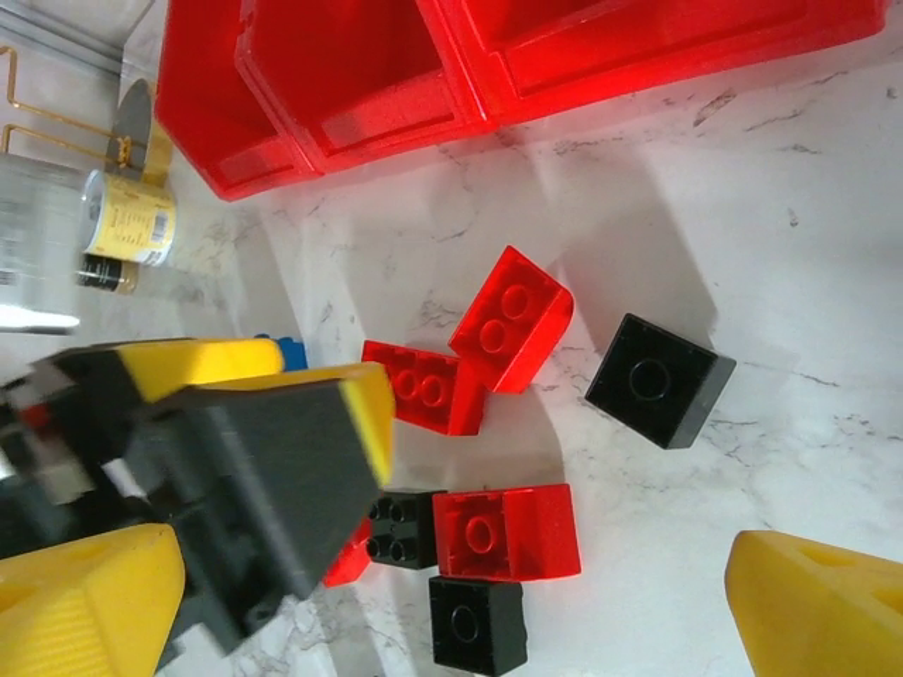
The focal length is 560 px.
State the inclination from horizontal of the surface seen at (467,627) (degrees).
about 4°
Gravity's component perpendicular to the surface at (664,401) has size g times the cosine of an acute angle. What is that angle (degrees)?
about 4°
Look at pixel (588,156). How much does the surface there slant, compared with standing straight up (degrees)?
about 90°
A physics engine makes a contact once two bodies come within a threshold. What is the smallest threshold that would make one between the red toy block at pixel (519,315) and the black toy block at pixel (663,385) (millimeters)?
about 26 millimetres
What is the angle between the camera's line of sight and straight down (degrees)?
about 43°
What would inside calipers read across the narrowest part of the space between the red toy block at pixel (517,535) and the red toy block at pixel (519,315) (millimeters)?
about 35 millimetres
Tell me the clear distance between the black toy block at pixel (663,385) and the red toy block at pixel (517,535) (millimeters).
about 36 millimetres
